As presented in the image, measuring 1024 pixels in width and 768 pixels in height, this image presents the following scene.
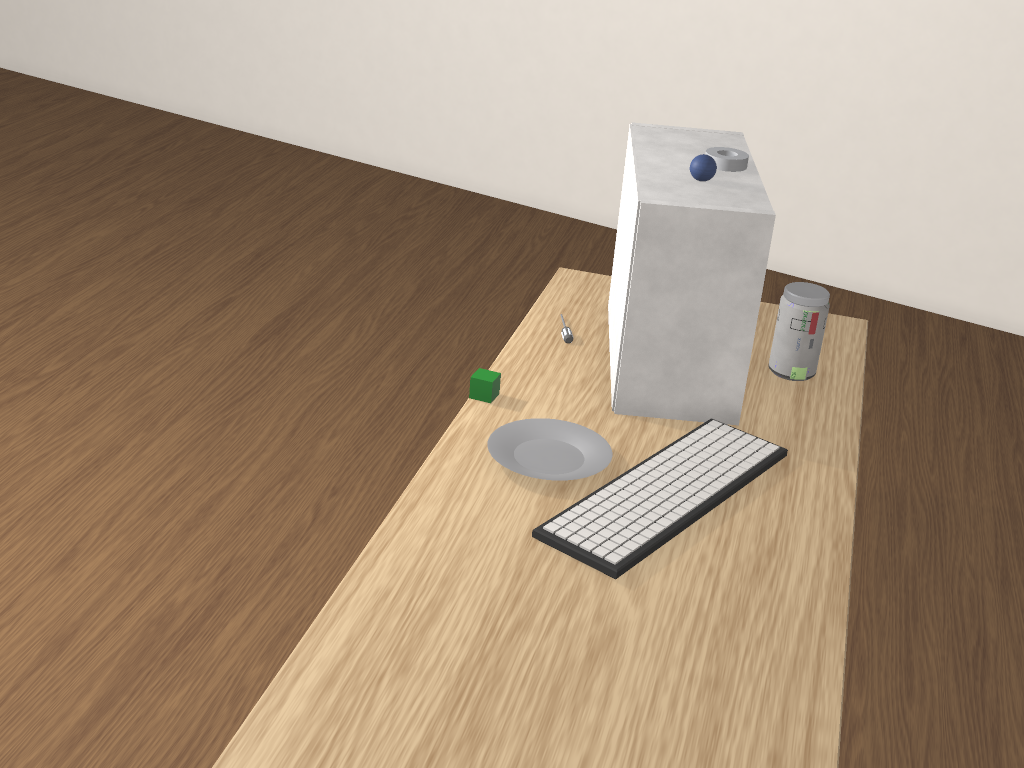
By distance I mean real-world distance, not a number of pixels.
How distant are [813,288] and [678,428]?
14.04 inches

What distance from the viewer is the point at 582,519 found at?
1654mm

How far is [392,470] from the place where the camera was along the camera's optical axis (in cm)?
307.5

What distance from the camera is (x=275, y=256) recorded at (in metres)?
4.237

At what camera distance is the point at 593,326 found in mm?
2247

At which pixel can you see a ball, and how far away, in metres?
(703, 167), 1.898 metres

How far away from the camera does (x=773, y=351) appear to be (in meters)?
2.116

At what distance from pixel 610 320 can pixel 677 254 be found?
15.39 inches

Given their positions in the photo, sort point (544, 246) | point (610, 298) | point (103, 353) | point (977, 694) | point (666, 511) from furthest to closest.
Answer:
point (544, 246) > point (103, 353) > point (977, 694) > point (610, 298) > point (666, 511)

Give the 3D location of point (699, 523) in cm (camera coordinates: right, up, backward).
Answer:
(24.6, -18.3, -169.9)

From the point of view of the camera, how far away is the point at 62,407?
3225mm

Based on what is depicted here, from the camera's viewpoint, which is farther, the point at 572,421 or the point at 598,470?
the point at 572,421

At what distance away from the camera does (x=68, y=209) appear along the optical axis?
4479mm

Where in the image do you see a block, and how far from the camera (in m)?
(484, 385), 1.950 m

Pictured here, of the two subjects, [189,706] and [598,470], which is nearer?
[598,470]

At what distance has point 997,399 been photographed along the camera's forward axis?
3.684 meters

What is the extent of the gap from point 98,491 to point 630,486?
5.210 feet

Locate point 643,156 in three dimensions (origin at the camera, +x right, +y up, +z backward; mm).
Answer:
(205, 354, -2018)

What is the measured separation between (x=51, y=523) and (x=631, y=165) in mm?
1522
